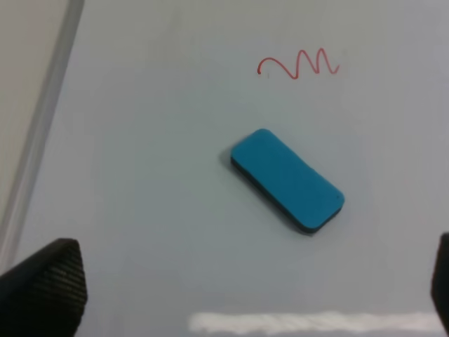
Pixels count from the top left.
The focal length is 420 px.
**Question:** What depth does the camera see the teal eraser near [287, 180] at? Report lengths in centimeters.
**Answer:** 38.1 centimeters.

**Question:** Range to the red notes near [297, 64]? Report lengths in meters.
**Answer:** 0.475 meters.

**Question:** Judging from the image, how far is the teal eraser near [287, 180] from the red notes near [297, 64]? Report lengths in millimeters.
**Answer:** 159 millimeters.

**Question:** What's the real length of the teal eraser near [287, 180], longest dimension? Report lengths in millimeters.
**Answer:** 110 millimeters.

